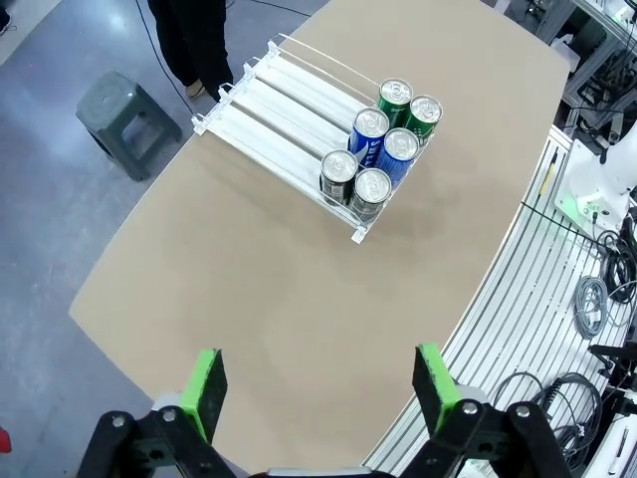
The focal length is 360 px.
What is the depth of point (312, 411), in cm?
54.4
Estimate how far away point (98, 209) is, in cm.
151.2
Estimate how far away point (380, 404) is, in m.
0.548
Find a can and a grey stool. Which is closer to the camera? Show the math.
Can: at (370, 128), depth ≈ 49.2 cm
Grey stool: at (115, 100), depth ≈ 119.0 cm
Compare the depths: 49.2 < 119.0
Answer: can
